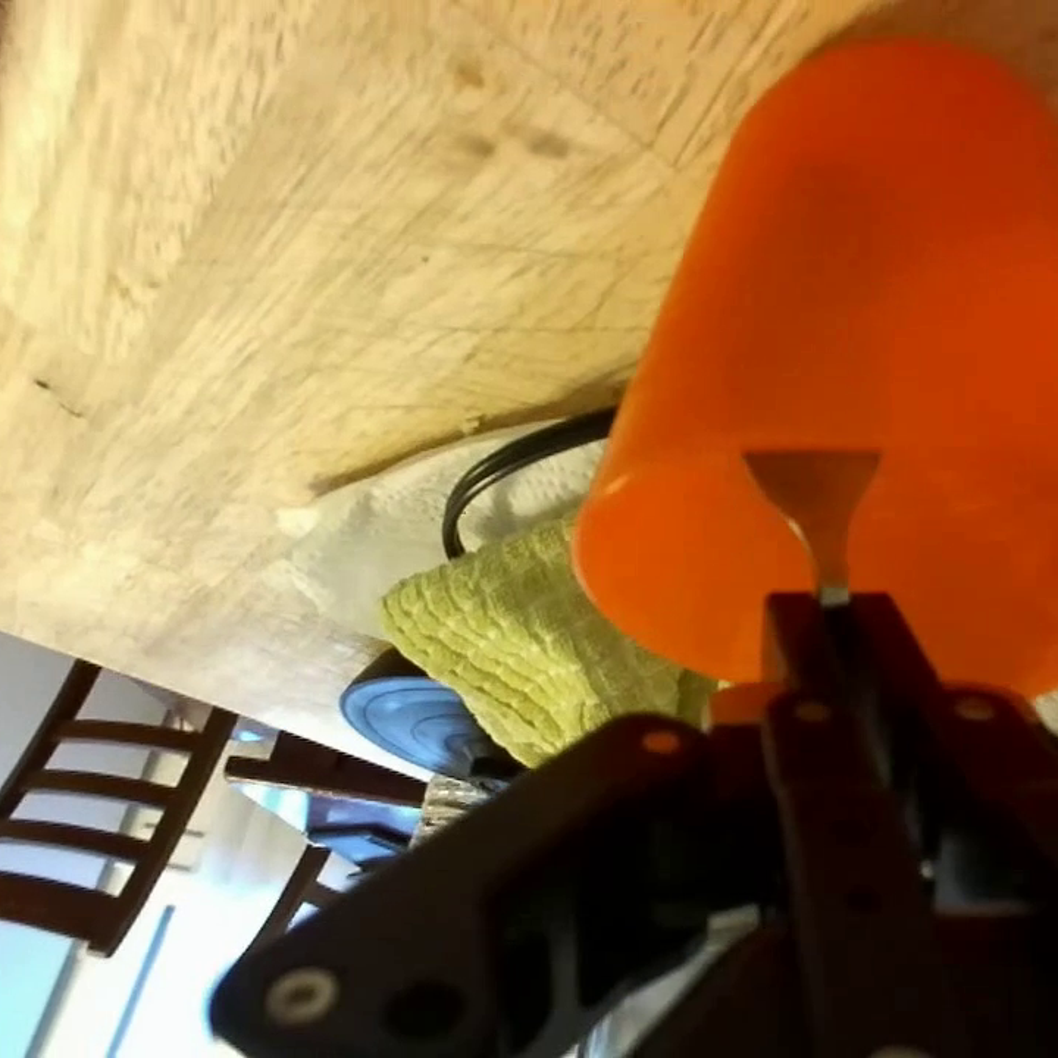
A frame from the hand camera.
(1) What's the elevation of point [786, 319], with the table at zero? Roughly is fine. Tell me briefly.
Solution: It's 6 cm up.
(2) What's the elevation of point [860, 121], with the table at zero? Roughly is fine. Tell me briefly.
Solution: Its height is 2 cm.
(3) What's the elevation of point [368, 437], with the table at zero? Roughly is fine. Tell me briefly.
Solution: Its height is 0 cm.
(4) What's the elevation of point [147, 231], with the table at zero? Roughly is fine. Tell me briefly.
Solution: Its height is 0 cm.
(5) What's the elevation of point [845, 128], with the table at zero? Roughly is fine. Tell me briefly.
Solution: Its height is 2 cm.
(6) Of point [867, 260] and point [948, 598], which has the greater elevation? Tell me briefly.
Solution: It's point [948, 598].
